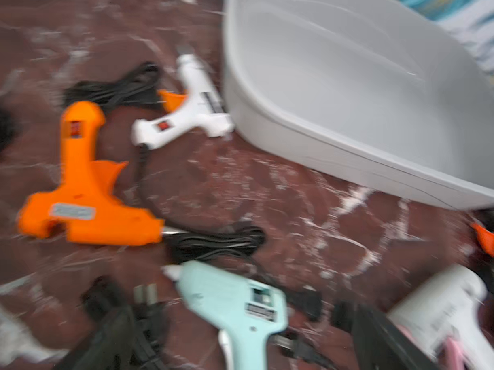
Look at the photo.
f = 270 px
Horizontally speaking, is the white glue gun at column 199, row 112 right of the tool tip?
no

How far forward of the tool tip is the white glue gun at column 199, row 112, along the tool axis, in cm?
22.9 centimeters

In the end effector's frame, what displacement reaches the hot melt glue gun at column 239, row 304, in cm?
0.2 centimeters left / 11.4 centimeters down / 9.2 centimeters forward

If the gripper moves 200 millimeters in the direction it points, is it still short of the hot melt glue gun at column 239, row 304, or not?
no

